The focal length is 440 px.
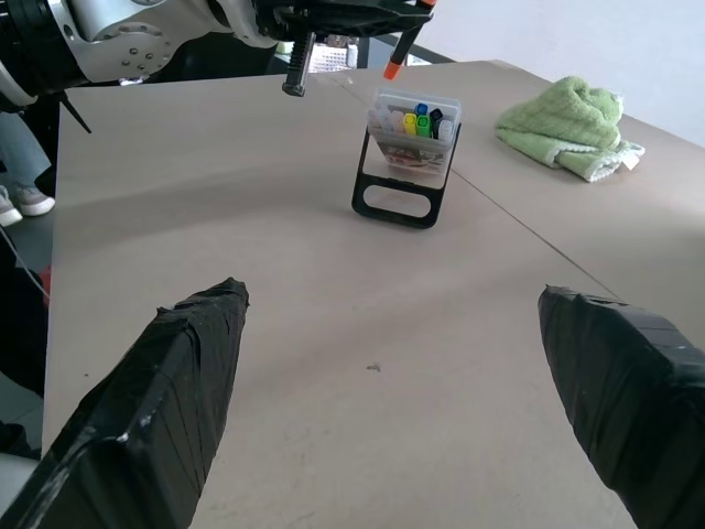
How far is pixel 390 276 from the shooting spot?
323 millimetres

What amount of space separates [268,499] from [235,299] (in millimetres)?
146

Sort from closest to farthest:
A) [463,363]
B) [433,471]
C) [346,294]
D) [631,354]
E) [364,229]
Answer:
1. [631,354]
2. [433,471]
3. [463,363]
4. [346,294]
5. [364,229]

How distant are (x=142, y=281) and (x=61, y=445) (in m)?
0.274

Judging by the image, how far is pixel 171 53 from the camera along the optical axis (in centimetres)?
30.6

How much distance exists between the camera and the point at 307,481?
20.7 centimetres

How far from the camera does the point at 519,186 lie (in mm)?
443

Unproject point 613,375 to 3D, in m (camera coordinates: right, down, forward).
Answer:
(0.045, 0.019, 0.072)

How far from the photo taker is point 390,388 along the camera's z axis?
9.75 inches

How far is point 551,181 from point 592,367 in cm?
42.8

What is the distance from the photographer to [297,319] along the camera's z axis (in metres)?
0.286

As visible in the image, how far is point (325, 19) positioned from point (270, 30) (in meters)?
0.040

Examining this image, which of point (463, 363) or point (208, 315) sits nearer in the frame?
point (208, 315)

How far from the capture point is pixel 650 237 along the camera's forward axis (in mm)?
384

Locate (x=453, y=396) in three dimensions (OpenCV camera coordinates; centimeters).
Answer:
(6.1, 7.6, 24.6)

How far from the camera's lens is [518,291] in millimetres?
318

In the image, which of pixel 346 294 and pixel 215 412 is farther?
pixel 346 294

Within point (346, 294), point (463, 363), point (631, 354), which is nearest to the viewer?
point (631, 354)

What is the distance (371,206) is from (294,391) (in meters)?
0.193

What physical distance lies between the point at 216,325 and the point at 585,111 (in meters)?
0.501

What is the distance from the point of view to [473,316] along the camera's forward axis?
0.966ft

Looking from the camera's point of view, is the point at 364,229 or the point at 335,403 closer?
the point at 335,403

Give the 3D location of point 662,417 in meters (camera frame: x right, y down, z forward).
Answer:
(0.045, 0.022, 0.061)
